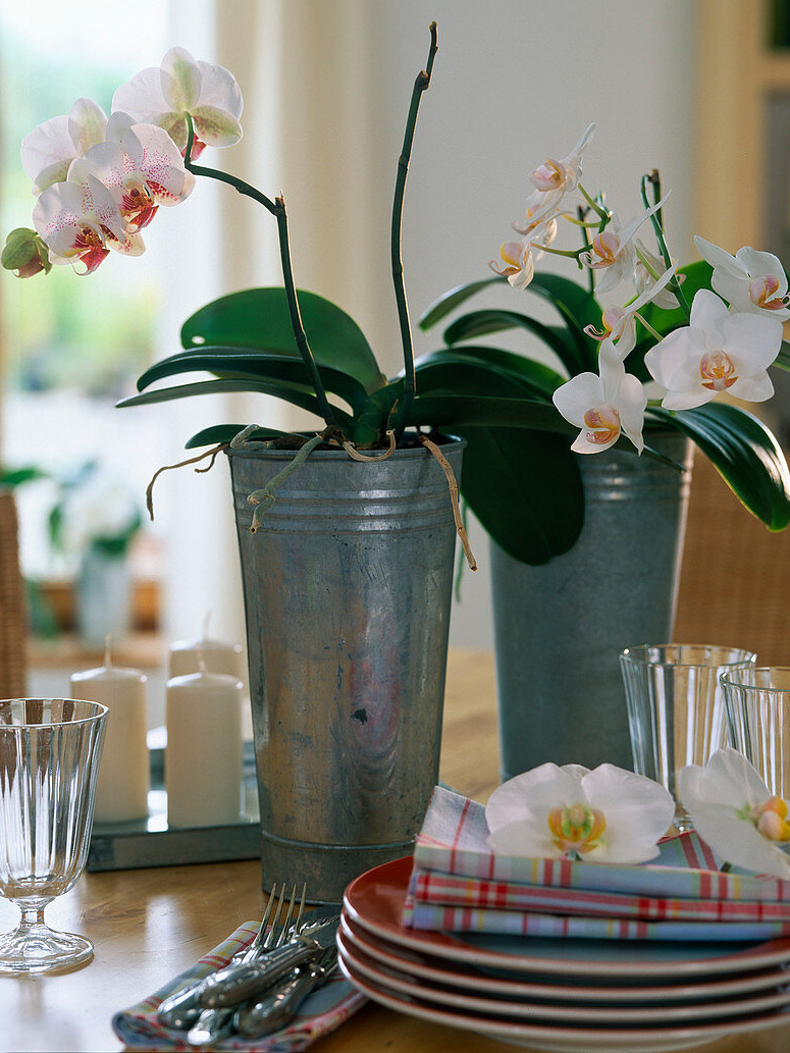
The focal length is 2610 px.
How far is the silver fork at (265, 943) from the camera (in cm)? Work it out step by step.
Opposite edges: (304, 887), (170, 1027)
Real size ≈ 10.0 cm
Size in the image = √((304 − 170)² + (1027 − 887)²) = 194 px
Depth = focal length × real size / size in the image = 2610 × 10.0 / 194 = 134.5 cm
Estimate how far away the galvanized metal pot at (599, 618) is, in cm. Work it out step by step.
Opposite edges: (590, 454), (590, 768)
Real size ≈ 20.5 cm
Size in the image = 768 − 454 = 314 px
Depth = focal length × real size / size in the image = 2610 × 20.5 / 314 = 170.4 cm
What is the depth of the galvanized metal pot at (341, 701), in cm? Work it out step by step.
Opposite edges: (289, 451), (324, 901)
Real size ≈ 26.1 cm
Size in the image = √((324 − 289)² + (901 − 451)²) = 451 px
Depth = focal length × real size / size in the image = 2610 × 26.1 / 451 = 151.0 cm
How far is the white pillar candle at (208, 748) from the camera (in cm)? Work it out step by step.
Opposite edges: (203, 668), (203, 826)
Real size ≈ 10.0 cm
Size in the image = 826 − 668 = 158 px
Depth = focal length × real size / size in the image = 2610 × 10.0 / 158 = 165.2 cm
